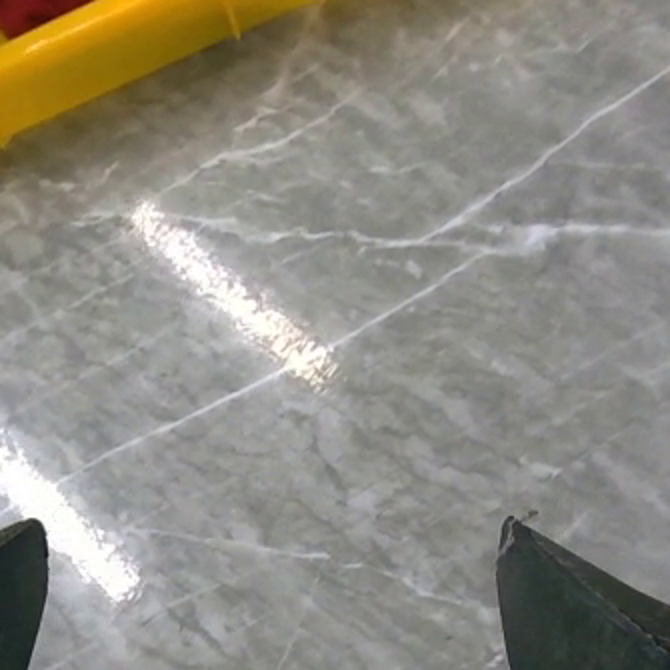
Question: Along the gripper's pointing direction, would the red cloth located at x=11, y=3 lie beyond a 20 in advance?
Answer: No.

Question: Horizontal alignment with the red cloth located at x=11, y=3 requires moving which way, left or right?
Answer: left

